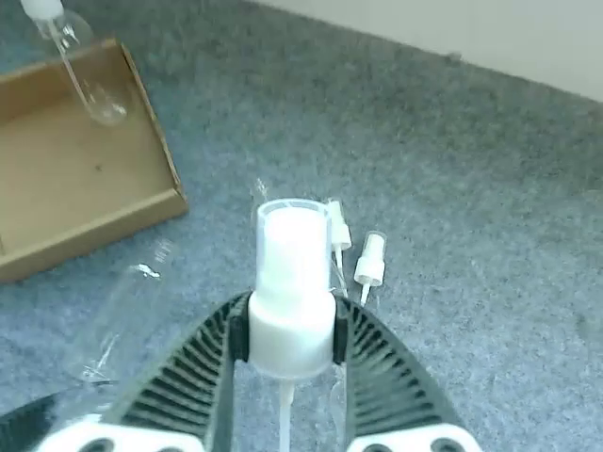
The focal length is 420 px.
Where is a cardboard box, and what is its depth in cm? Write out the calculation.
Position in the image: (142, 212)
Opposite edges: (32, 65), (95, 248)
Size in pixels = sqrt((95 - 32)^2 + (248 - 65)^2) = 194 px
True size ≈ 15.5 cm
Distance = focal length * true size / size in pixels = 420 * 15.5 / 194 = 33.6 cm
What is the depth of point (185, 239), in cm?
34.8
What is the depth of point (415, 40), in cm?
39.6
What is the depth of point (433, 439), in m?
0.07
